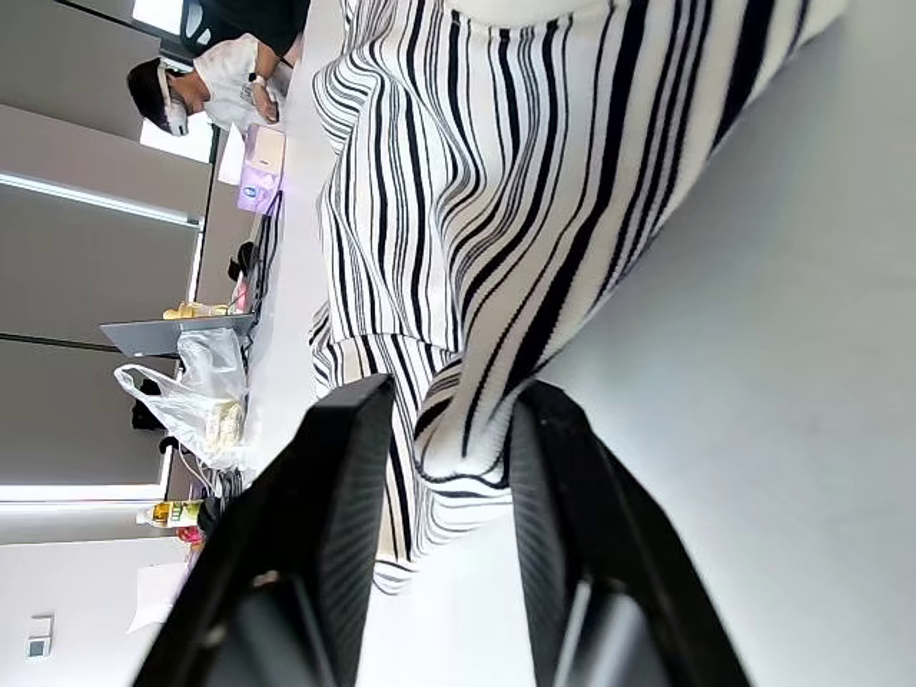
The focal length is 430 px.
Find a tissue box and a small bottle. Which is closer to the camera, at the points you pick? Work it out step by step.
Tissue box: pixel (265, 143), depth: about 74.7 cm
Small bottle: pixel (169, 514), depth: about 96.5 cm
Compare the depths: 74.7 < 96.5
Closer: tissue box
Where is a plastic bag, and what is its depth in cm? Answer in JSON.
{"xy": [198, 407], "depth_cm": 81.5}
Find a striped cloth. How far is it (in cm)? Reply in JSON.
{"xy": [513, 165], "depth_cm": 13.2}
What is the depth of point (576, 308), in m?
0.09
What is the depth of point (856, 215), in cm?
7.1
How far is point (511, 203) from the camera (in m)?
0.13
